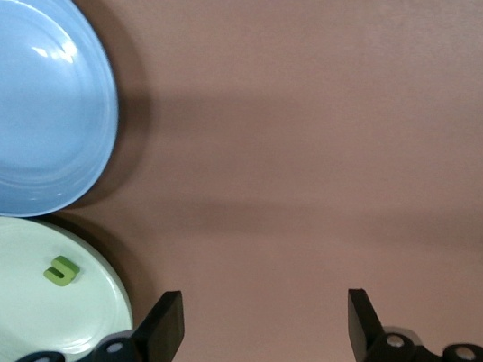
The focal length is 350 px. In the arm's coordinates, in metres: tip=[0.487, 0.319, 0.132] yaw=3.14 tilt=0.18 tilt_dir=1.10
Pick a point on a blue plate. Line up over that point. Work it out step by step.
Blue plate: pixel (57, 90)
Going straight down, the gripper lands at: (287, 199)
Offset right in the picture ~ -0.184 m
Offset up in the picture ~ 0.093 m
Picture right, in the arm's axes = (cos(yaw), sin(yaw)) = (cos(3.14), sin(3.14)) = (-1.000, 0.002)
Picture up, in the arm's axes = (-sin(yaw), cos(yaw)) = (-0.002, -1.000)
Move = offset right * picture right + offset up * picture up = -0.184 * (-1.000, 0.002) + 0.093 * (-0.002, -1.000) = (0.184, -0.093) m
New position = tip + move = (0.487, 0.319) + (0.184, -0.093) = (0.671, 0.226) m
Length of the move = sqrt(0.184**2 + (-0.093)**2) = 0.206 m
Lined up already (within 0.02 m)? 0.206 >= 0.02, so no
